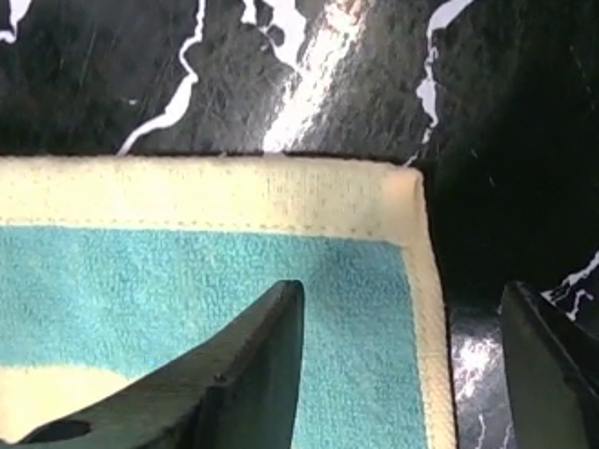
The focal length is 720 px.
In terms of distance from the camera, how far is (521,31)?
13.0 centimetres

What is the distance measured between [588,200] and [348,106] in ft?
0.17

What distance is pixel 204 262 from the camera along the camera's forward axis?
0.17 m

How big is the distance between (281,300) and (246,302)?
36mm

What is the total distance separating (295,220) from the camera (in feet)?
0.52

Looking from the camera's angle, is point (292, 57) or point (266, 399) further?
point (292, 57)

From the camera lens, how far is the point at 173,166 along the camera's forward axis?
16.6 centimetres

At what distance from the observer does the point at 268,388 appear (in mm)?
114

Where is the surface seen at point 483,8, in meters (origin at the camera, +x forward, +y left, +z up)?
(0.132, -0.035, 0.041)

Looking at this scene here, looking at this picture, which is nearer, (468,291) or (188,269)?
(468,291)

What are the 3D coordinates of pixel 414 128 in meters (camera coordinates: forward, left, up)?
(0.144, -0.023, 0.020)

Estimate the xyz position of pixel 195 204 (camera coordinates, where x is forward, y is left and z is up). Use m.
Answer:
(0.167, 0.023, 0.005)

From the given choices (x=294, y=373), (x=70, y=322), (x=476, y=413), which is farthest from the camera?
(x=70, y=322)

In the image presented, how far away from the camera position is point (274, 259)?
0.16m

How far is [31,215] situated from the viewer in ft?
0.60

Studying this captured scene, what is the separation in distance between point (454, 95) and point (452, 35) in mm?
12

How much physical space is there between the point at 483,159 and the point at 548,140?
1.4cm

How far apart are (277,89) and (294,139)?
0.01 metres

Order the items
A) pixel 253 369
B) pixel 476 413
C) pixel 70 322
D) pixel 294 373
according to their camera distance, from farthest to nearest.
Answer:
pixel 70 322, pixel 476 413, pixel 294 373, pixel 253 369

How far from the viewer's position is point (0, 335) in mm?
200

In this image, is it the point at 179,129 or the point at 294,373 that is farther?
the point at 179,129

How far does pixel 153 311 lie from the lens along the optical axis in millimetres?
179
